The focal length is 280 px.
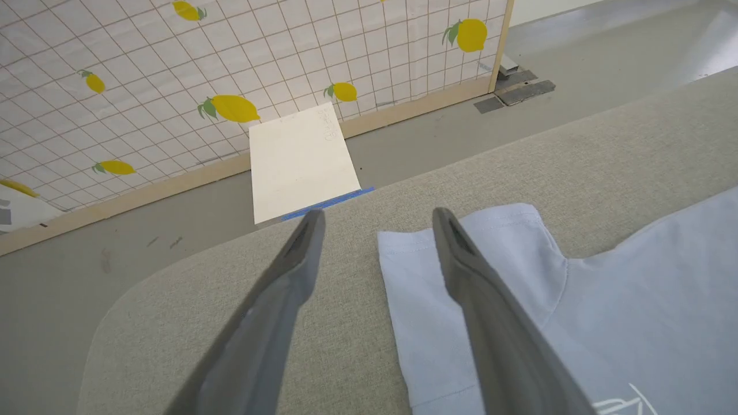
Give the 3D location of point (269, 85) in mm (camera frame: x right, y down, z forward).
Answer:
(-222, -255, 634)

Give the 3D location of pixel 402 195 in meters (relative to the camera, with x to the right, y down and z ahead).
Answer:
(0.037, -0.002, 0.291)

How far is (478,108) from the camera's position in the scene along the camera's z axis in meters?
0.822

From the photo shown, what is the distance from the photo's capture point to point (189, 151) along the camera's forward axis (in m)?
0.716

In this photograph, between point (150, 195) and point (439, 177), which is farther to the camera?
point (150, 195)

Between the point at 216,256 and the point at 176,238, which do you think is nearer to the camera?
the point at 216,256

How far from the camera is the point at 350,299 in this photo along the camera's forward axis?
9.03 inches

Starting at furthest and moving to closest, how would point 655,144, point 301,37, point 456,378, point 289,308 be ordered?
point 301,37 > point 655,144 > point 456,378 > point 289,308

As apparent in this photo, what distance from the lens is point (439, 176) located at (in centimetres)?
30.1

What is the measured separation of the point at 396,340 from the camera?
0.205m

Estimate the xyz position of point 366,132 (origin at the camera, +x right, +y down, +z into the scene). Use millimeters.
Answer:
(-1, -193, 835)

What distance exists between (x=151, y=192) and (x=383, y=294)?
2.792ft

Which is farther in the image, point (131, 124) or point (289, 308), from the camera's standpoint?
point (131, 124)

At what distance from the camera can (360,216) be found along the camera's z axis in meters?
0.280

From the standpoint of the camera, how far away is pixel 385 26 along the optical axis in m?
0.603

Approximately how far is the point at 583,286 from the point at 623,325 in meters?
0.033

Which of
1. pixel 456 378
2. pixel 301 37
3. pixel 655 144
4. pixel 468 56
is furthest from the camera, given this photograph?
pixel 468 56

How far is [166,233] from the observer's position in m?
0.774

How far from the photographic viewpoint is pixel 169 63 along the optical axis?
537 millimetres

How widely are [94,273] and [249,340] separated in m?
1.018

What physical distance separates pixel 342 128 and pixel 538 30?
797 millimetres

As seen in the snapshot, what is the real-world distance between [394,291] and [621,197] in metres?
0.214

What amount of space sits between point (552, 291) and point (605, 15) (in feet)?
4.148
